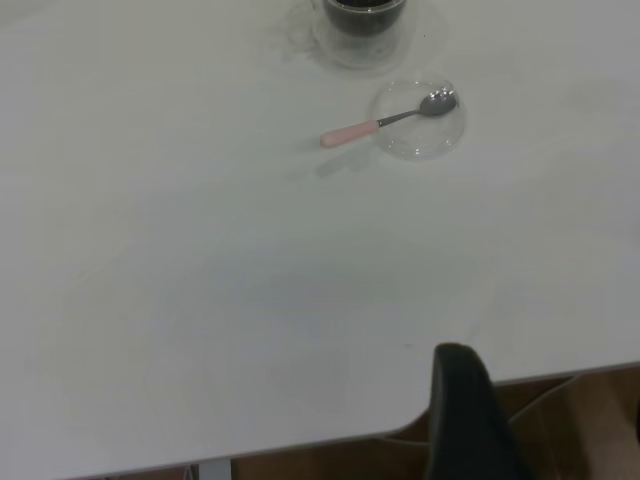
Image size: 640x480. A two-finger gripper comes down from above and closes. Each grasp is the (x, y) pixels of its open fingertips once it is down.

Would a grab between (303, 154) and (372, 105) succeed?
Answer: No

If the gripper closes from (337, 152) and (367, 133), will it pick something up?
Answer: No

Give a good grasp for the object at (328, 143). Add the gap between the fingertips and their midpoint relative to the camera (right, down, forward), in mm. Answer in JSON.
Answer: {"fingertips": [[335, 127], [370, 164]], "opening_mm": 50, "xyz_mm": [23, -90, 536]}

